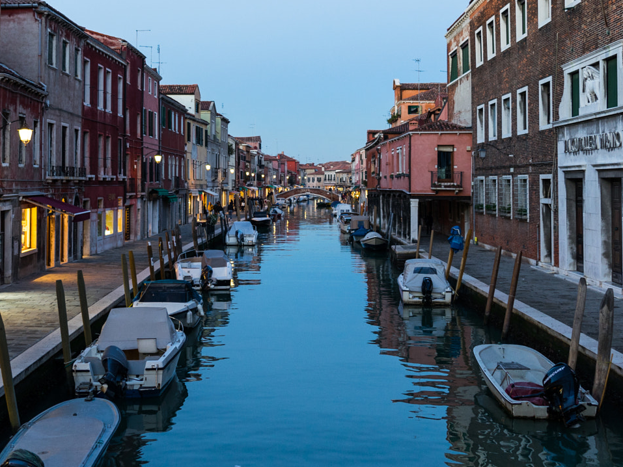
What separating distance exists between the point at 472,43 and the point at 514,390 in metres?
26.6

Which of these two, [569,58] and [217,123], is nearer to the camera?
[569,58]

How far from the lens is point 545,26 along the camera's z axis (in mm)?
26389

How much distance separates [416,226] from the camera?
4338 cm

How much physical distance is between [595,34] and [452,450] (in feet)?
47.4

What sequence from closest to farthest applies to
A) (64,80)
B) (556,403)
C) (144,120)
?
1. (556,403)
2. (64,80)
3. (144,120)

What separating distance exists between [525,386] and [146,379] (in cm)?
648

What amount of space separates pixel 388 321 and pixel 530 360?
9.42 m

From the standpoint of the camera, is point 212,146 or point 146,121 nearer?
point 146,121

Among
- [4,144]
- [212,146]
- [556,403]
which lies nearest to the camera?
[556,403]

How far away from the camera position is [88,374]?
14.1 meters

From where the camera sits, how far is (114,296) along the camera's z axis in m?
21.8

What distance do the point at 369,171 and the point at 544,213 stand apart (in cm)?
3979

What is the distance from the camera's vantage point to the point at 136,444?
12362 mm

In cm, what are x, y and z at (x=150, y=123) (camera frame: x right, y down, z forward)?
(-913, -620, 4438)

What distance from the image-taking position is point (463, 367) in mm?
17960

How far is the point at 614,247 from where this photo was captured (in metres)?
22.5

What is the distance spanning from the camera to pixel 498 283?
979 inches

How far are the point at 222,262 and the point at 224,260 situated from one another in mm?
311

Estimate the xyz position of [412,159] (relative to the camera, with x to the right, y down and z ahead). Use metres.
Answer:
(5.02, -3.79, 40.25)

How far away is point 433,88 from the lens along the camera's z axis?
69.1m

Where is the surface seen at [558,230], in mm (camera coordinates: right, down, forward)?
(7736, -143, 25652)

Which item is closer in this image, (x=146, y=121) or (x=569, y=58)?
(x=569, y=58)
